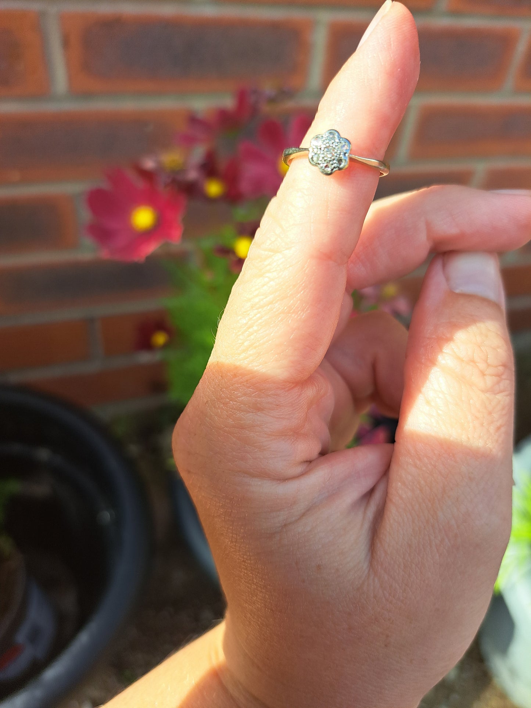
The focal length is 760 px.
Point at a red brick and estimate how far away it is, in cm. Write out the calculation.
Position in the image: (183, 53)
Endpoints: (66, 51), (308, 53)
Apparent size = sqrt((308 - 66)^2 + (53 - 51)^2) = 242 px
Actual size: about 21.3 cm
Depth = focal length * actual size / apparent size = 760 * 21.3 / 242 = 66.9 cm
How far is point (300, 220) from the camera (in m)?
0.420
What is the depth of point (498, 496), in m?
0.430
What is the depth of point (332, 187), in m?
0.416
